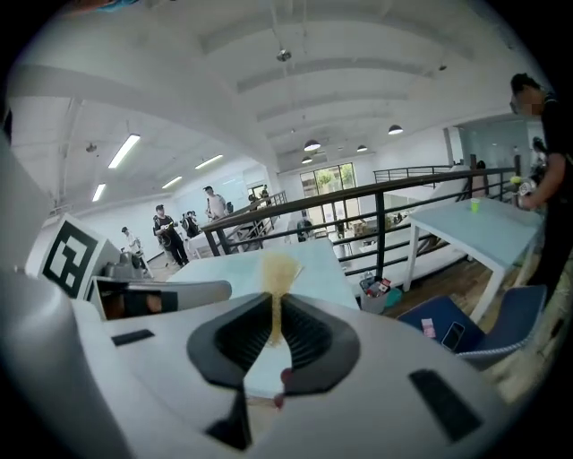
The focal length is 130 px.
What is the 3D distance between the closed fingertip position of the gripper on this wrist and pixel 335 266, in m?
0.529

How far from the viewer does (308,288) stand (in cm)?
48.1

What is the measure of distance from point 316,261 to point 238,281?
15.83 inches

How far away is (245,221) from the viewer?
1.074 meters

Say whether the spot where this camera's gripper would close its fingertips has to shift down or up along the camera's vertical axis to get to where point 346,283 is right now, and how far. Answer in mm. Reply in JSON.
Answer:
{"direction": "down", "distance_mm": 148}

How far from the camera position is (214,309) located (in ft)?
0.228

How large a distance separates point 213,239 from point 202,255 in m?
1.356

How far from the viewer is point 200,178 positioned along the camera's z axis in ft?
16.285

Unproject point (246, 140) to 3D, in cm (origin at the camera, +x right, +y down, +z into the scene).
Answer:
(-70.3, -191.7, 259.9)

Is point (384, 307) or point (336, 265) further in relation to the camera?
point (384, 307)

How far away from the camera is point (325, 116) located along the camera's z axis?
3610 mm

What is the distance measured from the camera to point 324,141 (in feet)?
17.479

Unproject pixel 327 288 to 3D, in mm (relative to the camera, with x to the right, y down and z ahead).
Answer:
(175, 217, 454)

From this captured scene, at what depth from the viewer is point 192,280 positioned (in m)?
0.741

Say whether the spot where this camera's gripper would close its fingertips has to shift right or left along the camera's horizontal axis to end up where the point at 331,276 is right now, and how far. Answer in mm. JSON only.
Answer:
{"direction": "right", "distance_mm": 217}

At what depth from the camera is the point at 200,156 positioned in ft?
13.793

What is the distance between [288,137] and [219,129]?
4.034 metres

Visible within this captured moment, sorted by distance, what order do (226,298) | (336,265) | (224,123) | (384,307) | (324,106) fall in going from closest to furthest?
(226,298), (336,265), (384,307), (224,123), (324,106)

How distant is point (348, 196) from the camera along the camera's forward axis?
35.63 inches

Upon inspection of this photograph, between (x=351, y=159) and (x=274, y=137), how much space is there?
377.2cm

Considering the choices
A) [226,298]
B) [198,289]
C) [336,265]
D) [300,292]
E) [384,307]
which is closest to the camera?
[198,289]

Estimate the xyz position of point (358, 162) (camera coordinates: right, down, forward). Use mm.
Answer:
(3811, -3160, 5582)

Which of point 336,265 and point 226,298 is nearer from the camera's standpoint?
point 226,298

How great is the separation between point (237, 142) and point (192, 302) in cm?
264.7

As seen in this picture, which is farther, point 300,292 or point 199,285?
point 300,292

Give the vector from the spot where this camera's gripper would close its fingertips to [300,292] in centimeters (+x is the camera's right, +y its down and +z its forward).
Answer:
(8.6, 18.4, 36.4)

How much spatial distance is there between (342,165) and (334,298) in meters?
6.870
